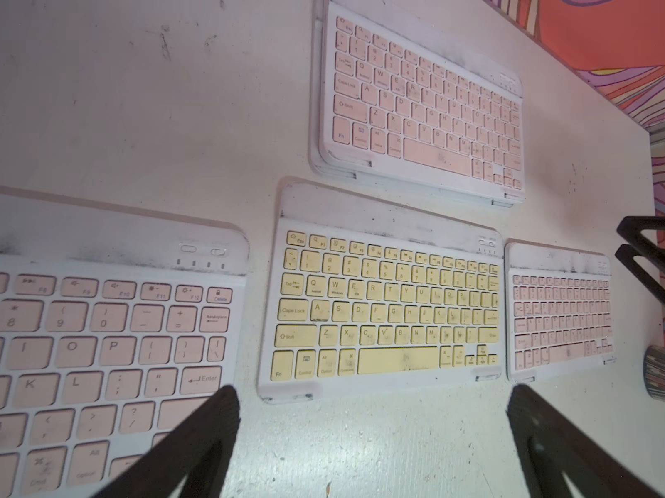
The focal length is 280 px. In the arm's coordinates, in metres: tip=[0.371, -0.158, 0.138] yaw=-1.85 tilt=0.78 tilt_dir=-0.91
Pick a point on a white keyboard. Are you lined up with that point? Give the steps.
White keyboard: pixel (107, 343)
Spot straight below the gripper: (287, 341)
Error right in the image ≈ -0.098 m
Error up in the image ≈ 0.007 m
Image right, in the arm's axes = (cos(yaw), sin(yaw)) = (cos(-1.85), sin(-1.85)) = (-0.276, -0.961)
Image up, in the arm's axes = (-sin(yaw), cos(yaw)) = (0.961, -0.276)
Move = error right × image right + error up × image up = -0.098 × (-0.276, -0.961) + 0.007 × (0.961, -0.276) = (0.034, 0.092) m
Goal = tip + move = (0.371, -0.158) + (0.034, 0.092) = (0.405, -0.066) m
Length of the move = √(0.034² + 0.092²) = 0.098 m
Lined up (within 0.02 m)? 0.098 ≥ 0.02, so no
